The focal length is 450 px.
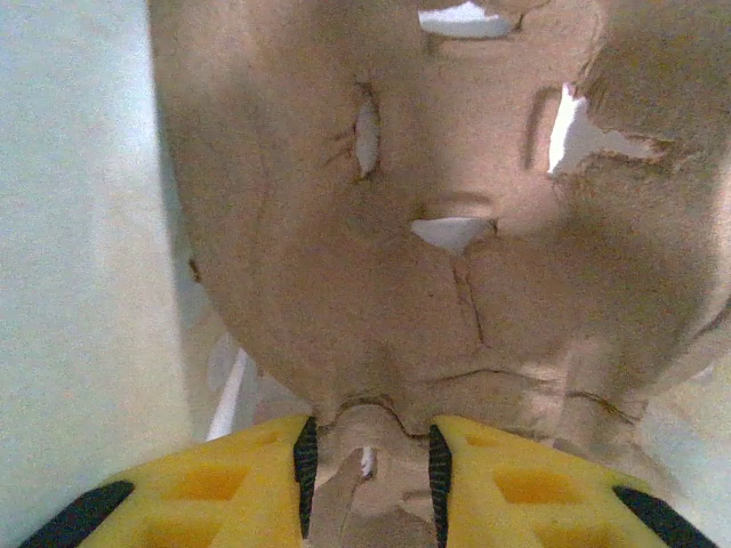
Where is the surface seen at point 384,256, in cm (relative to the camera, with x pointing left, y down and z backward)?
(-0.4, -0.4, -9.7)

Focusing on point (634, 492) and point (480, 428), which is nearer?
point (634, 492)

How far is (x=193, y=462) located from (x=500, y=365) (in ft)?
0.207

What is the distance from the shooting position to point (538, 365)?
3.74 inches

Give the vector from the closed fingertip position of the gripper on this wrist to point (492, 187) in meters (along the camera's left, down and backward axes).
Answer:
(-0.026, -0.052, -0.001)

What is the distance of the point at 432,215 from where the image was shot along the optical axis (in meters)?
0.096

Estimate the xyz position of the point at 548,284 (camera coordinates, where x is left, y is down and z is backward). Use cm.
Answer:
(-4.0, 0.3, -9.7)

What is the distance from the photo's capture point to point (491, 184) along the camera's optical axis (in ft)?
0.307

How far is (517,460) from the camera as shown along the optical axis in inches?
2.73

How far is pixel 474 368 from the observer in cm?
9.6

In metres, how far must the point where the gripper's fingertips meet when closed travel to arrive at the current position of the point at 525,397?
0.034

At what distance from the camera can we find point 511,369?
96 millimetres

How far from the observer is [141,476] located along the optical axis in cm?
6.5

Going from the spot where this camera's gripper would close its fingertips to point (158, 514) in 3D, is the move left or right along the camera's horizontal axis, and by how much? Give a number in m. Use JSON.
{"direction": "left", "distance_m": 0.028}

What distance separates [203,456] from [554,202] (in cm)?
8.4

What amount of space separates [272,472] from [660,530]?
0.168 feet

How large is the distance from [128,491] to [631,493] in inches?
2.71

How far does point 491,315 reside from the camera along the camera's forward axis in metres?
0.096

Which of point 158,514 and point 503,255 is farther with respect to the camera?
point 503,255

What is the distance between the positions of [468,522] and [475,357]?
40mm

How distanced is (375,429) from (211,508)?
0.161 ft

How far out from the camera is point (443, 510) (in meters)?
0.079

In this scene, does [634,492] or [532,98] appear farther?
[532,98]

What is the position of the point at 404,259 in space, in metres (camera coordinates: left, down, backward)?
(-0.009, -0.003, -0.096)
